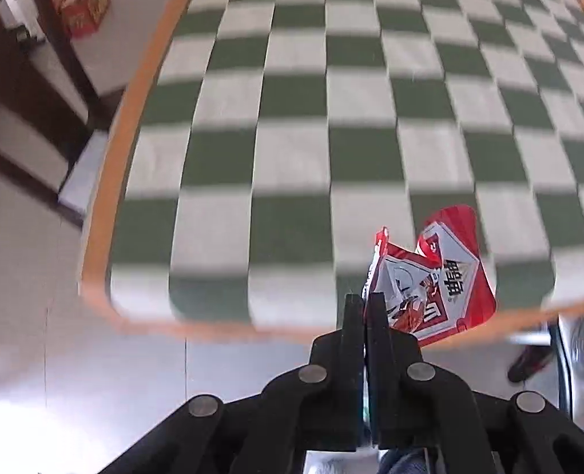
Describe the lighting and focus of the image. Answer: Brightly lit, with a blurry background
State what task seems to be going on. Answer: Picking up litter, possibly to throw away
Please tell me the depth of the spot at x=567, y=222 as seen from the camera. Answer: Approximately 11.1 inches.
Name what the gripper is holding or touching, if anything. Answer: A crumpled red and white wrapper
